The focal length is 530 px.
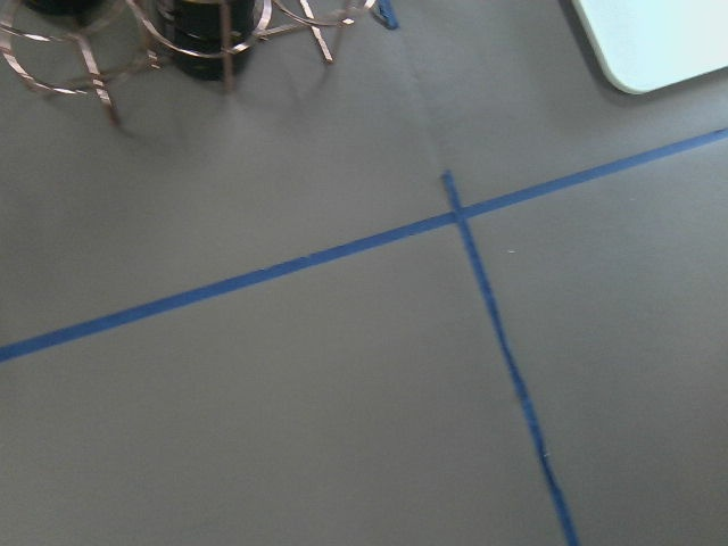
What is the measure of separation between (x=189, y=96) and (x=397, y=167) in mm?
174

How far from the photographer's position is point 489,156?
18.27 inches

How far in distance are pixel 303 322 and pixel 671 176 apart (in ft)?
1.241

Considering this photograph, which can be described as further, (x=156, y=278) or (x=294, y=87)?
(x=294, y=87)

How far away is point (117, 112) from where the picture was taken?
1.306ft

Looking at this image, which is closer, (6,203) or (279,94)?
(6,203)

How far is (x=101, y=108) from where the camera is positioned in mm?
396

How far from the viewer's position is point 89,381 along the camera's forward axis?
1.191 feet

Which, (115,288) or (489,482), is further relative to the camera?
(489,482)

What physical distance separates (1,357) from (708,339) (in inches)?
22.55

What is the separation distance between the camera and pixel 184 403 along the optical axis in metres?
0.374

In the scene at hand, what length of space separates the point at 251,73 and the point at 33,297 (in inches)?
9.23

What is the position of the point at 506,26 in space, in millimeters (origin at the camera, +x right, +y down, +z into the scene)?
(132, -232, 492)

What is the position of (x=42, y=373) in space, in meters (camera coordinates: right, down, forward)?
(-0.218, 0.066, 0.358)

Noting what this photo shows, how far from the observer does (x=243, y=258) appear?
1.317 ft

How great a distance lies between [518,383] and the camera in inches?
17.07

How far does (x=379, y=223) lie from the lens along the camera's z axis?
1.413 feet

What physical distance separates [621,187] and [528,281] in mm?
137

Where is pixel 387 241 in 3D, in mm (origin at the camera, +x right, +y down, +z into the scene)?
(18, -28, 429)

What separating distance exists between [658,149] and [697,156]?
0.152 feet

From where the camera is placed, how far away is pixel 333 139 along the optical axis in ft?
1.425
